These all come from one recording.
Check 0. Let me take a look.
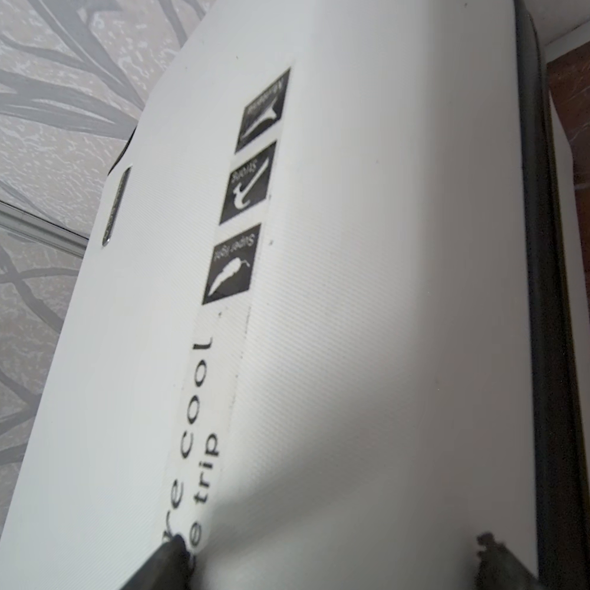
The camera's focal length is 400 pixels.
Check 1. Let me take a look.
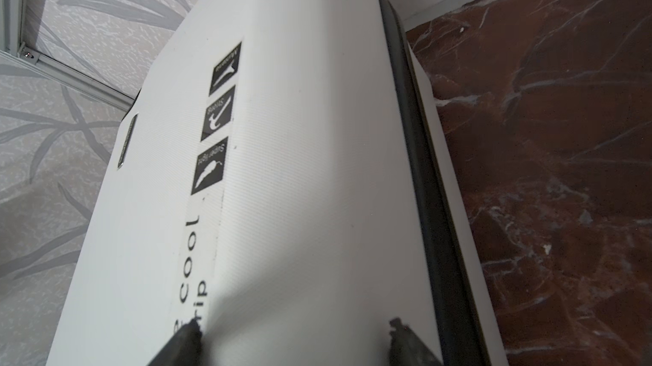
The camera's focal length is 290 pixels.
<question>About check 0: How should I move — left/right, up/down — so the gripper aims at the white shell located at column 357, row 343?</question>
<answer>Right by 0.3 inches and up by 1.7 inches</answer>
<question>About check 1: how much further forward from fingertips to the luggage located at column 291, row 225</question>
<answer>Approx. 0.7 inches</answer>
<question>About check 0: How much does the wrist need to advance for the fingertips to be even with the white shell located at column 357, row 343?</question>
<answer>Approx. 0.8 inches</answer>
